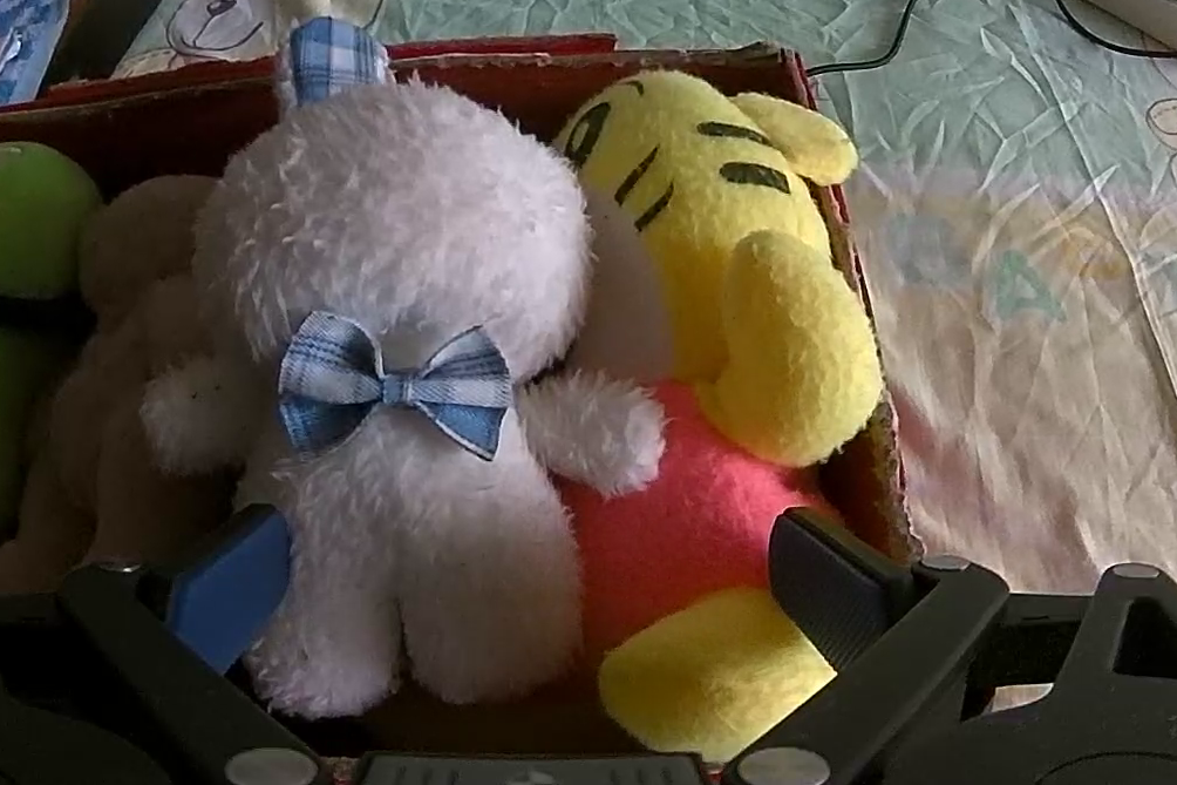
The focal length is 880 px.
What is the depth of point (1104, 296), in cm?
31.4
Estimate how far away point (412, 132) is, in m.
0.15
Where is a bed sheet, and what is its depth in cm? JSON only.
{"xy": [1149, 337], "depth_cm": 30.0}
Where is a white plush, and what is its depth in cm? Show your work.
Location: (406, 210)
Edge pixels: (291, 110), (502, 697)
Span in pixels = sqrt((502 - 291)**2 + (697 - 110)**2) = 624 px
Physical span ~ 11.3 cm
Depth = focal length * physical span / span in pixels = 880 * 11.3 / 624 = 15.9 cm
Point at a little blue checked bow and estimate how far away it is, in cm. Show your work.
Location: (334, 379)
Edge pixels: (279, 382), (511, 387)
Span in pixels = sqrt((511 - 279)**2 + (387 - 382)**2) = 232 px
Physical span ~ 3.9 cm
Depth = focal length * physical span / span in pixels = 880 * 3.9 / 232 = 14.8 cm
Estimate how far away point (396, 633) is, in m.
0.15
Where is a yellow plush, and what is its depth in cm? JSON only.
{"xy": [712, 173], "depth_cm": 17.2}
